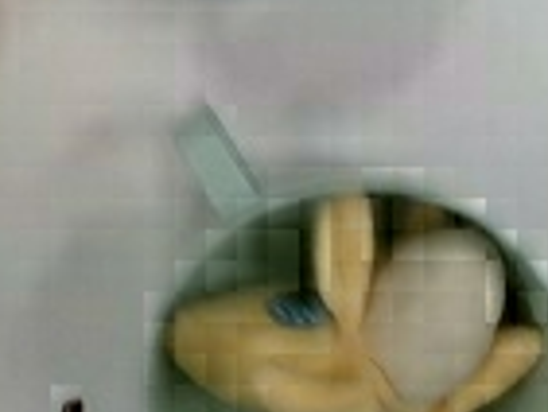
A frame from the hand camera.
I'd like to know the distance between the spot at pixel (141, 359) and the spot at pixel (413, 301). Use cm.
9.7

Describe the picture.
A blurry view from above shows a grey-green pan-like container holding yellow banana-like objects and a pale egg-shaped object on a light grey surface.

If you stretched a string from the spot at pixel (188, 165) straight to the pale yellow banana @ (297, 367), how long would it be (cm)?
8.5

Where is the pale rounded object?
In the round container, beside the yellow objects.

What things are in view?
A grey-green round container with a handle, yellow banana-like objects, a pale rounded object and a small dark item at the lower left.

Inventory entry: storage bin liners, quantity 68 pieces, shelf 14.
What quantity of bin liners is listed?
The listed quantity is 68 pieces.

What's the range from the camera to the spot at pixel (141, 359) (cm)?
40.8

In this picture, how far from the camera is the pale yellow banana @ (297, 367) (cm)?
37.5

